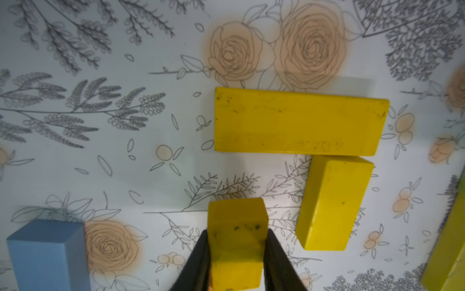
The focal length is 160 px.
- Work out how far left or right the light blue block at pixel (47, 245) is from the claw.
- Left by 10.3 cm.
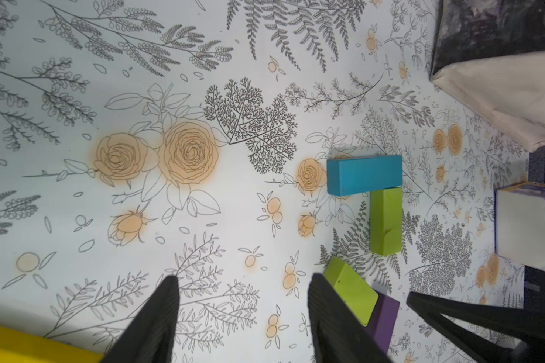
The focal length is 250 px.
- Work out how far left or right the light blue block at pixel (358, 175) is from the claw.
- Right by 10.4 cm.
